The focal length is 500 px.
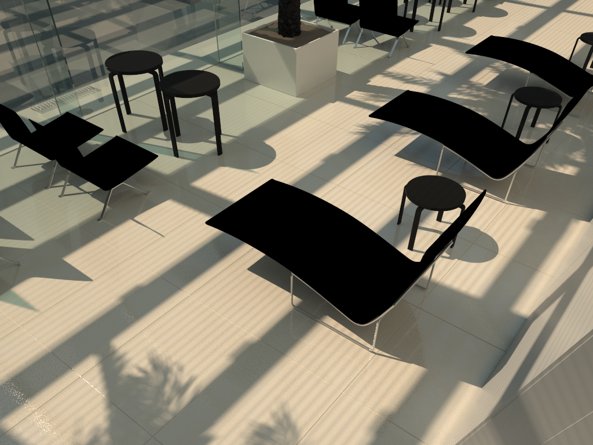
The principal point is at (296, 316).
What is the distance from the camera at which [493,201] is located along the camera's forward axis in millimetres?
5505

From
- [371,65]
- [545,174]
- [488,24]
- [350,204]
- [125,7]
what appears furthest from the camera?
[488,24]

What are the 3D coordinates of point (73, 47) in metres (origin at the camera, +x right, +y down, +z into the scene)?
(-2.71, -3.27, 6.14)

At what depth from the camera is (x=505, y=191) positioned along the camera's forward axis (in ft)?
18.5

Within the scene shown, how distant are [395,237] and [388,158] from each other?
1544 mm

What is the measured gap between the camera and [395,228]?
5.15m

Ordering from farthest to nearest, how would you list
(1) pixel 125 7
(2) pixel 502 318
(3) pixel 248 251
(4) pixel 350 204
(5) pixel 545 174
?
(1) pixel 125 7 > (5) pixel 545 174 > (4) pixel 350 204 > (3) pixel 248 251 > (2) pixel 502 318

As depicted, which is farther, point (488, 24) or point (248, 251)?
point (488, 24)

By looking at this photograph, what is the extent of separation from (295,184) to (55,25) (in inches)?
120

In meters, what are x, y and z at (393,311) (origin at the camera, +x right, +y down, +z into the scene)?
(0.84, -0.04, 4.35)

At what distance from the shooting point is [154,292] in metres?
4.48

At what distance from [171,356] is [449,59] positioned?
281 inches

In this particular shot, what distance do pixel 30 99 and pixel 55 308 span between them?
3218mm

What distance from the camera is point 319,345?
408 cm

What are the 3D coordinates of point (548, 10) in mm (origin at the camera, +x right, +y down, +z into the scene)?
(5047, -6142, 10128)

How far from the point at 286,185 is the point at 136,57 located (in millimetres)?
2977

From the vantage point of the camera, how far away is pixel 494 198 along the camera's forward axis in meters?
5.51

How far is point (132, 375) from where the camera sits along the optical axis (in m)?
3.86

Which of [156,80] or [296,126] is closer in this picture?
[156,80]

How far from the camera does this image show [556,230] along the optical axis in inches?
203

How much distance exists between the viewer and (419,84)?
7.58 metres

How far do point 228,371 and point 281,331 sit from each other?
1.88 feet

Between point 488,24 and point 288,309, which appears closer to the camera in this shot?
point 288,309
